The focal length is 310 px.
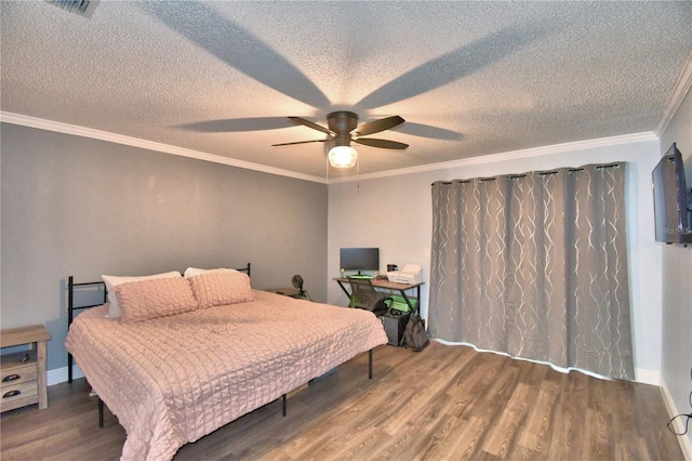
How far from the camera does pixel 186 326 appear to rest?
8.40 ft

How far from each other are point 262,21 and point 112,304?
8.85ft

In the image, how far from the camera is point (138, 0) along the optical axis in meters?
1.37

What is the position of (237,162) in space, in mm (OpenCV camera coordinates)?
(-1472, -915, 4246)

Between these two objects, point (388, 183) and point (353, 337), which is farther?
point (388, 183)

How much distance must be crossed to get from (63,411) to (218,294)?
144 cm

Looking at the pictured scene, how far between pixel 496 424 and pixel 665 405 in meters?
1.53

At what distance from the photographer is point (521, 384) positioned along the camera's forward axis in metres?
3.00

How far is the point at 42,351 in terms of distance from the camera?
250cm

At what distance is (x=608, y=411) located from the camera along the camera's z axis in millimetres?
2539

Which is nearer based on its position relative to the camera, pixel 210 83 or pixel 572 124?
pixel 210 83

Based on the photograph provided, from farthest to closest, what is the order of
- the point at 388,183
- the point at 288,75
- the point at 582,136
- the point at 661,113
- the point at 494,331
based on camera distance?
the point at 388,183 → the point at 494,331 → the point at 582,136 → the point at 661,113 → the point at 288,75

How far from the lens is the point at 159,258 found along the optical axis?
140 inches

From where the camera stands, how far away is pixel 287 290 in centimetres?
455

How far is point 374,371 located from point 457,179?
103 inches

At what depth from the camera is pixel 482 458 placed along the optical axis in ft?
6.60

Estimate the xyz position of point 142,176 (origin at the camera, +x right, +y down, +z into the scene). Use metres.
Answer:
(-2.23, -0.59, 3.43)

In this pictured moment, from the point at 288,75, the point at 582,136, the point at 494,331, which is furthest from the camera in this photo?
the point at 494,331

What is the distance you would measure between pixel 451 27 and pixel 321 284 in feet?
14.8

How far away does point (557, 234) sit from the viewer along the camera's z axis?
133 inches

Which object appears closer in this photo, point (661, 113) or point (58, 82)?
point (58, 82)

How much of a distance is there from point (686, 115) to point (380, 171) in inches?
129

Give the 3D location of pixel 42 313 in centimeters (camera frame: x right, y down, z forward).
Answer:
(-276, 75, 286)
